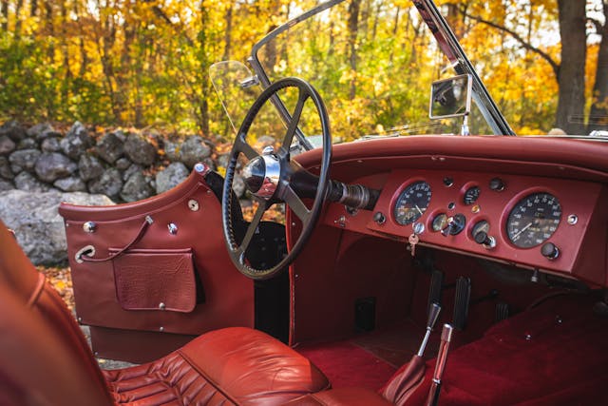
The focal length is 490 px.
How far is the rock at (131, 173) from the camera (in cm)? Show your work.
Edges: (122, 178), (141, 166)
True span ≈ 27.5 cm
Span in the image = √((141 - 122)² + (178 - 166)²) = 22 px
Depth = focal length × true span / span in the image = 490 × 27.5 / 22 = 612.5 cm
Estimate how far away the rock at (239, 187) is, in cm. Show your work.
Edges: (235, 175), (243, 196)
True span ≈ 27.0 cm
Span in the image = √((243 - 235)² + (196 - 175)²) = 22 px
Depth = focal length × true span / span in the image = 490 × 27.0 / 22 = 601.4 cm
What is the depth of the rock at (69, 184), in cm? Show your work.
Edges: (52, 184), (85, 184)
True span ≈ 39.0 cm
Span in the image = 85 - 52 = 33 px
Depth = focal length × true span / span in the image = 490 × 39.0 / 33 = 579.1 cm
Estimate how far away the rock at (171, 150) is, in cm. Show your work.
Edges: (171, 141), (171, 161)
True span ≈ 25.7 cm
Span in the image = 161 - 141 = 20 px
Depth = focal length × true span / span in the image = 490 × 25.7 / 20 = 629.6 cm
